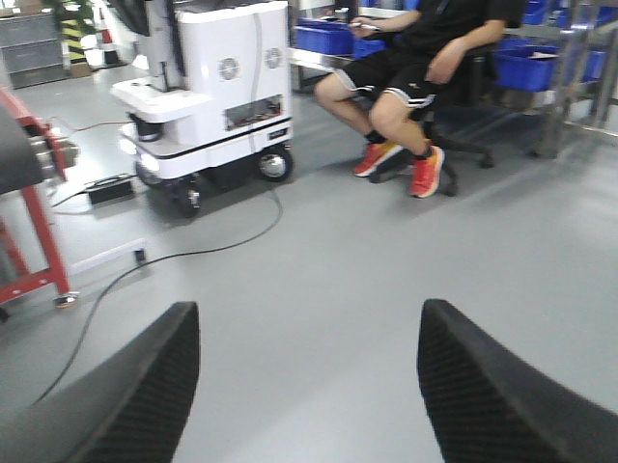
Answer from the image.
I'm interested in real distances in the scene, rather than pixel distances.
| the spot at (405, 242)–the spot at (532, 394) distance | 182.4 cm. |
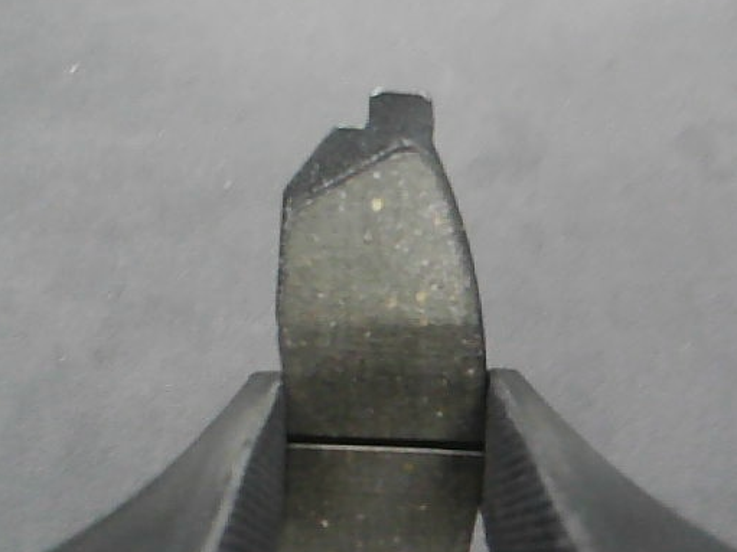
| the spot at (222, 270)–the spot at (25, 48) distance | 28.7 cm. |
